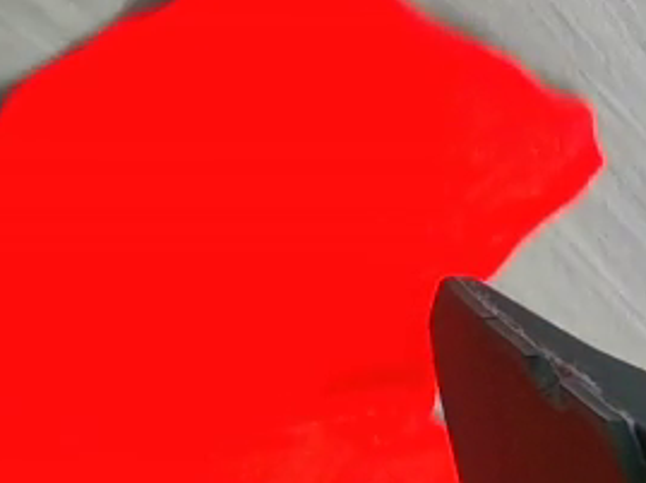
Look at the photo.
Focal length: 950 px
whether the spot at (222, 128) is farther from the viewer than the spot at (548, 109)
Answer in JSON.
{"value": false}
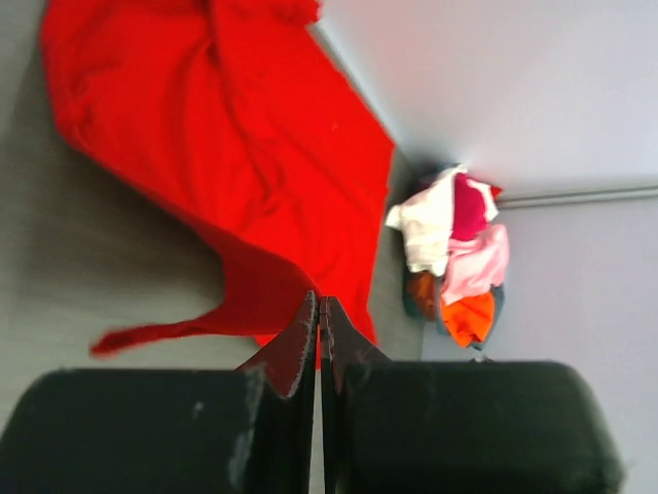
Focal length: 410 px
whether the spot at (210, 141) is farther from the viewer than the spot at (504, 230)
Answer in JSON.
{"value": false}
